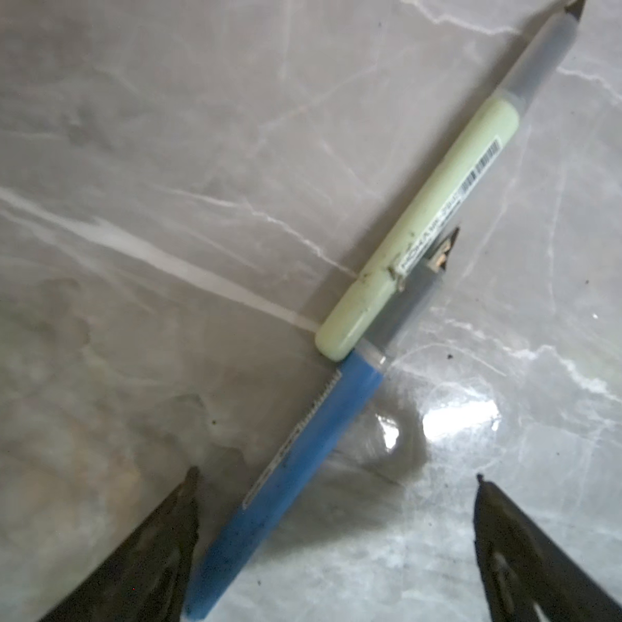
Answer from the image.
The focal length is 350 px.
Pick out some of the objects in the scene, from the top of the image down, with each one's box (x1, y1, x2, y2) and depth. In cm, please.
light green fountain pen: [315, 0, 585, 361]; 9.5 cm
blue fountain pen: [185, 228, 458, 620]; 9.6 cm

